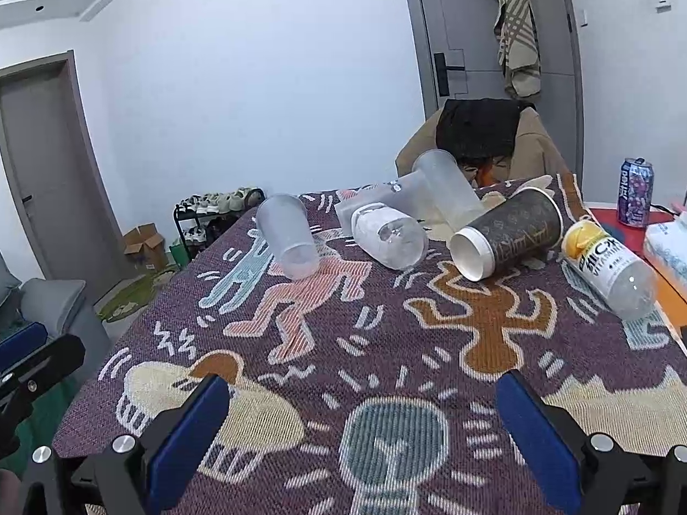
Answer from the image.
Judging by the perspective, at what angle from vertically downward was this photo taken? 63 degrees
